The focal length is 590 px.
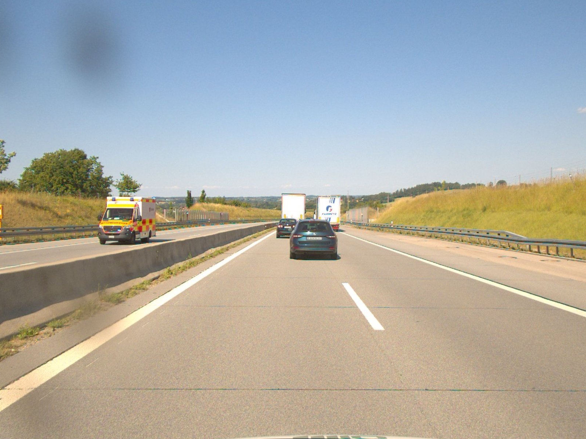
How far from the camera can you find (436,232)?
1841 inches

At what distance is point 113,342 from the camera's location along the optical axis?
7.25m

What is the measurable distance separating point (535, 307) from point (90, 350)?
24.1 ft

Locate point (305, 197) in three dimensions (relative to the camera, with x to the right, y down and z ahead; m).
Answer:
(1.33, -2.28, 63.35)

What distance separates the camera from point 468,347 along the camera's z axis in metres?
7.10

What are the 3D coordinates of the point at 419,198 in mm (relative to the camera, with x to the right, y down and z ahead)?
(16677, -2718, 77762)

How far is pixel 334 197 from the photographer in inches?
2648

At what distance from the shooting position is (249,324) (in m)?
8.45

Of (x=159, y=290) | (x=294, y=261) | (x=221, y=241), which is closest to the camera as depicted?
(x=159, y=290)

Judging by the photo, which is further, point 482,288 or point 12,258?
point 12,258

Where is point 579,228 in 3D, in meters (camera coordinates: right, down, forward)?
(13.69, 0.41, 27.92)

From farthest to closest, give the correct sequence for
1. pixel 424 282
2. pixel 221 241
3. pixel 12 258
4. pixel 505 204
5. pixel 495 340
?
pixel 505 204, pixel 221 241, pixel 12 258, pixel 424 282, pixel 495 340

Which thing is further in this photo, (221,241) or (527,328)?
(221,241)

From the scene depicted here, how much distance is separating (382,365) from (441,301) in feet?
16.7

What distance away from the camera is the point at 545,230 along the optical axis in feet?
103

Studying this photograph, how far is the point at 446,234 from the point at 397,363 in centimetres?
4009

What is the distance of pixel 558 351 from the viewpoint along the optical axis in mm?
6837

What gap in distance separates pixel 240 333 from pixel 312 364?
182 centimetres

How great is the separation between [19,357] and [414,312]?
19.3 feet

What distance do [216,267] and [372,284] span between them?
19.7ft

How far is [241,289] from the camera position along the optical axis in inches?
500

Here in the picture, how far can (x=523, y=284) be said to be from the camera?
45.8 feet

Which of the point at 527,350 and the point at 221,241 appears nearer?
the point at 527,350
